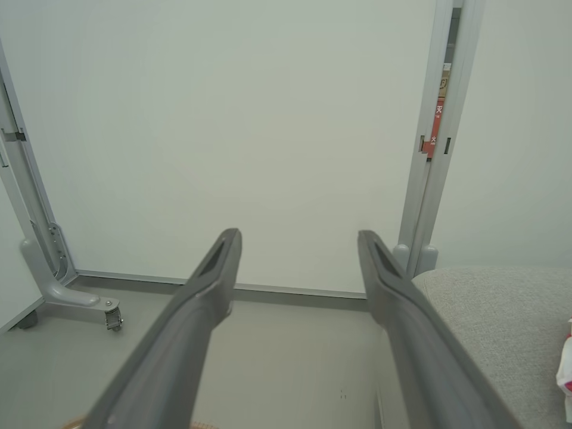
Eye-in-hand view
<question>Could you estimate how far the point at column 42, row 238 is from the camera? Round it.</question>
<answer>Depth: 80 cm.</answer>
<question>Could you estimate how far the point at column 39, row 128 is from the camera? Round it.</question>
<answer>Depth: 72 cm.</answer>
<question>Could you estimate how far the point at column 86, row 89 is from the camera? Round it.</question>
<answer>Depth: 67 cm.</answer>
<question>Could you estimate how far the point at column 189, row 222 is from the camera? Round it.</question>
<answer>Depth: 78 cm.</answer>
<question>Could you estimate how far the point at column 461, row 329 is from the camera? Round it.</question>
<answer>Depth: 34 cm.</answer>
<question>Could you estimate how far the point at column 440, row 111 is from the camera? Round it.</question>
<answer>Depth: 60 cm.</answer>
